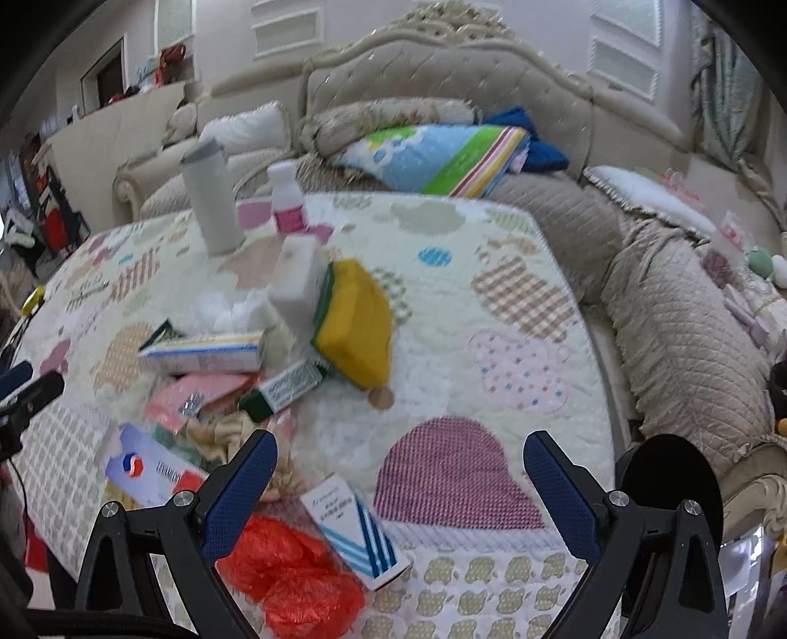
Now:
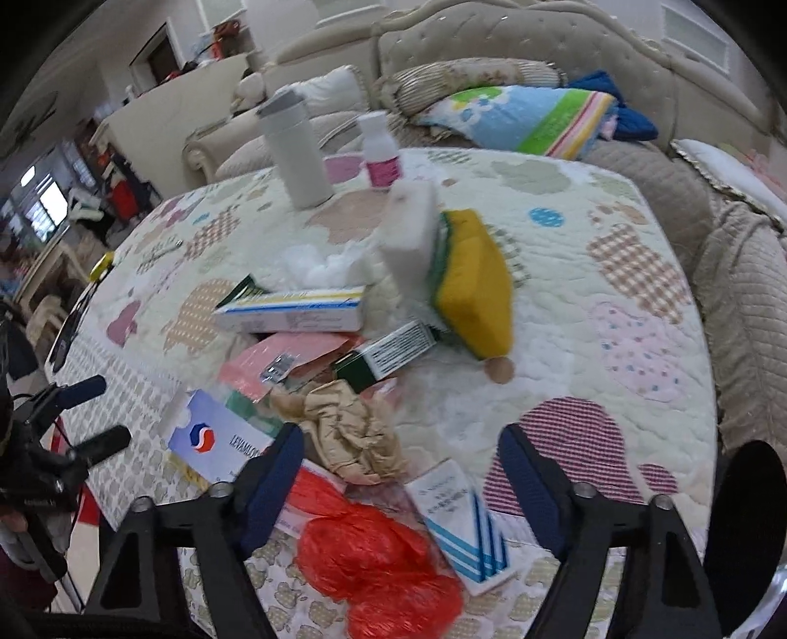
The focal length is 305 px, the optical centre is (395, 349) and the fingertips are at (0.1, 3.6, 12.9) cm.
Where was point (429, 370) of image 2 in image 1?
[319, 401]
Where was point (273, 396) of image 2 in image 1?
[189, 429]
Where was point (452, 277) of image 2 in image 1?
[329, 322]
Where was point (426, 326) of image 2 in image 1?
[313, 364]
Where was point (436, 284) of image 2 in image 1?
[317, 328]
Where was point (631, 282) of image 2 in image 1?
[513, 309]
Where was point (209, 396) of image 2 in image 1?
[136, 430]
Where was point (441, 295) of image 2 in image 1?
[320, 338]
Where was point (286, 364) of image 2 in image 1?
[199, 401]
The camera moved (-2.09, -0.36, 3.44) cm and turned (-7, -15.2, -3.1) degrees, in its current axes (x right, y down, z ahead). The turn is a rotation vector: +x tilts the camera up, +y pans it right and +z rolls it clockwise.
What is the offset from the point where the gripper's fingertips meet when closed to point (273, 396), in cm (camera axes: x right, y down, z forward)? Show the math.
In image 1: (189, 429)
Lens distortion: too large to triangulate
Depth by eye ≈ 17.1 cm
Right of the camera ≈ -7.4 cm
Down from the camera ≈ 2.8 cm
Offset = (right, down, depth) − fingertips = (-7.4, 2.8, 17.1) − (0.1, 3.6, 12.9) = (-7.5, -0.8, 4.2) cm
Would closing now pinch that exact spot? no
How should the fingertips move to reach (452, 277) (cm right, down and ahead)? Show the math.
In image 1: (329, 322)
Lens distortion: too large to triangulate
Depth by eye ≈ 17.0 cm
Right of the camera = (x − centre x) × depth / focal length = (452 − 395) × 17.0 / 305 = 3.2 cm
Down from the camera = (y − centre y) × depth / focal length = (277 − 349) × 17.0 / 305 = -4.0 cm
Offset = (right, down, depth) − fingertips = (3.2, -4.0, 17.0) − (0.1, 3.6, 12.9) = (3.1, -7.6, 4.1) cm
Would closing now pinch that exact spot? no
